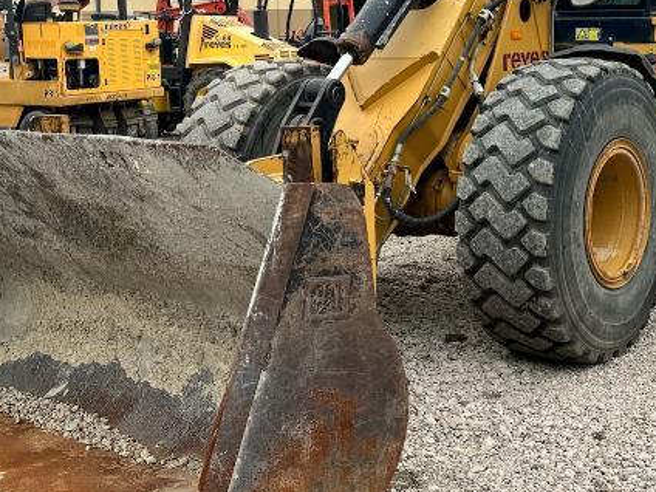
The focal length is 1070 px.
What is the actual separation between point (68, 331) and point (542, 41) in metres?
2.61

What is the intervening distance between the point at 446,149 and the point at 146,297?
61.5 inches

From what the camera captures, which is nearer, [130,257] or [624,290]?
[130,257]

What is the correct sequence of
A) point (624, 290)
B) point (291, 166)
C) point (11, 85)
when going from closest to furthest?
point (291, 166)
point (624, 290)
point (11, 85)

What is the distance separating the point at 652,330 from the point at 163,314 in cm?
238

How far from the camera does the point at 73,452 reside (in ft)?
11.5

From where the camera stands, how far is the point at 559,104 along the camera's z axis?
4.01 meters

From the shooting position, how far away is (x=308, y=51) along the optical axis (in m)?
4.31

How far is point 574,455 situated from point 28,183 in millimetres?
2094

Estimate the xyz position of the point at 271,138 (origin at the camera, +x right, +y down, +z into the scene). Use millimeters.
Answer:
(-253, -490, 4855)

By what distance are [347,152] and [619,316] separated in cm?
140

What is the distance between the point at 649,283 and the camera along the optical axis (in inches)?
180

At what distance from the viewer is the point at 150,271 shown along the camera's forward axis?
3.70 metres

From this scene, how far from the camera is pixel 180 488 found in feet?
10.4

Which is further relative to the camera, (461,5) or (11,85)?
(11,85)

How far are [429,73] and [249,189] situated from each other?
4.96 feet

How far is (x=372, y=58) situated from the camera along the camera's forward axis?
428cm

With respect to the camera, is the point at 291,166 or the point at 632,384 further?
the point at 632,384

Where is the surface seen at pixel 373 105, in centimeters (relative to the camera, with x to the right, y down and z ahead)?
(18, -55, 420)

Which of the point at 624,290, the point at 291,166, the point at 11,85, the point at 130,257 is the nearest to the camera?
the point at 291,166

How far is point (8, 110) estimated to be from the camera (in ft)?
36.0

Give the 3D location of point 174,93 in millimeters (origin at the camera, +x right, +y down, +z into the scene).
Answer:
(-1829, -1828, 12829)

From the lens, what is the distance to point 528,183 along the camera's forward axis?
391 centimetres
